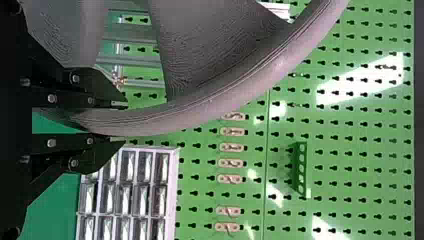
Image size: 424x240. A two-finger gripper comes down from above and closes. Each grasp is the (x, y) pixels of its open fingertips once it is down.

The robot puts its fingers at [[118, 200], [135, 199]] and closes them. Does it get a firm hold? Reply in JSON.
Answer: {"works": true}

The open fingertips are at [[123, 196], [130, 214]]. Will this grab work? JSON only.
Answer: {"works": false, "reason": "finger_hits_object"}

